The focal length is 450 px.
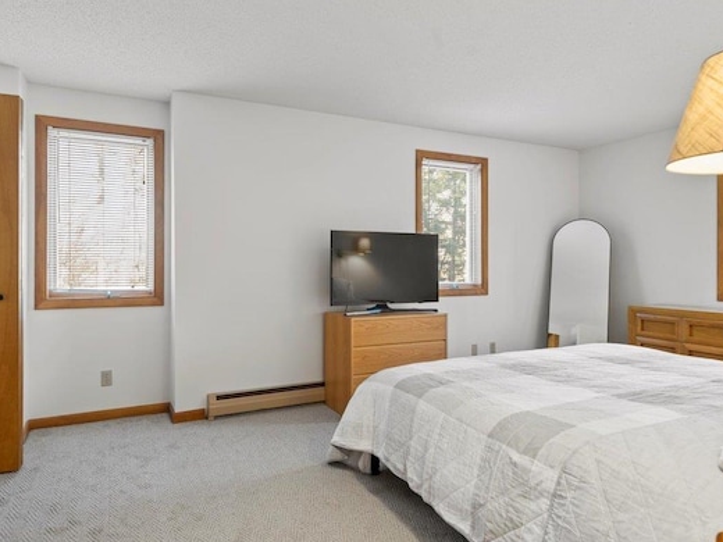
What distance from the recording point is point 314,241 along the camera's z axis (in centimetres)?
393

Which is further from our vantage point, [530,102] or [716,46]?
[530,102]

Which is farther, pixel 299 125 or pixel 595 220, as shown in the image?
pixel 595 220

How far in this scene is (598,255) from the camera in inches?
190

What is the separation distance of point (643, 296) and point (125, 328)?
16.0ft

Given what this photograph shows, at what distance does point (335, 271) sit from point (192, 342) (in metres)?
1.26

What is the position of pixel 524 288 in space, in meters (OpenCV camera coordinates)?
(1.78, 0.19, 5.03)

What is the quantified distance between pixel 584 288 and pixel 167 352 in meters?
4.10

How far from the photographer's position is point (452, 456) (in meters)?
1.81

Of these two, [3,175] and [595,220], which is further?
[595,220]

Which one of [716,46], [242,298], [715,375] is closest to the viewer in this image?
[715,375]

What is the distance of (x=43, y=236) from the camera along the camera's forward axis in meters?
3.23

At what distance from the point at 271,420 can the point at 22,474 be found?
5.13 ft

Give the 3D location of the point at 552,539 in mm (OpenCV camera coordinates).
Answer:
(562, 794, 1376)

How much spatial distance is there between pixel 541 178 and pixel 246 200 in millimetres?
3330

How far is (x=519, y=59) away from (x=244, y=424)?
3.18m

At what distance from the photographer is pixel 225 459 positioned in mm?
2754

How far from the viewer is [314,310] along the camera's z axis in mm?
3944

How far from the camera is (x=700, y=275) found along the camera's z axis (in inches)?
168

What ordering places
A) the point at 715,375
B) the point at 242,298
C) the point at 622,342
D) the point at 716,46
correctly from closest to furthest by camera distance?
1. the point at 715,375
2. the point at 716,46
3. the point at 242,298
4. the point at 622,342

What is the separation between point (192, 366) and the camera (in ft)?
11.4

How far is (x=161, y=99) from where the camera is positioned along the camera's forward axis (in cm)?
353

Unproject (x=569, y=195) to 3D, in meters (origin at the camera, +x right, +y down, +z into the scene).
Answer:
(2.40, -0.88, 5.32)
